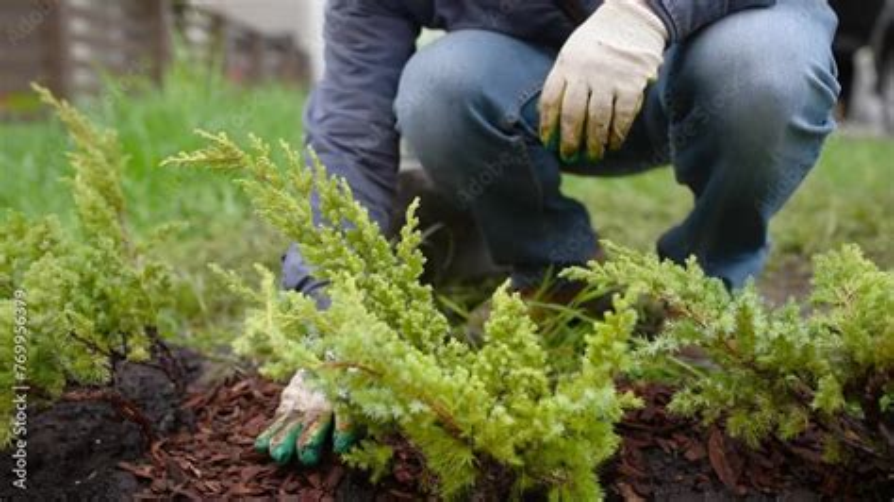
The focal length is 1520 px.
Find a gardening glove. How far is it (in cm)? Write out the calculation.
Position in the image: (304, 425)
Opposite edges: (255, 446), (334, 414)
Apparent size = √((334 − 255)² + (446 − 414)²) = 85 px
Physical size ≈ 9.5 cm
Depth = focal length × physical size / apparent size = 1520 × 9.5 / 85 = 169.9 cm
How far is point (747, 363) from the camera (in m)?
1.551
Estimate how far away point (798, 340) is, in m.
1.521
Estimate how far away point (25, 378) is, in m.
1.619
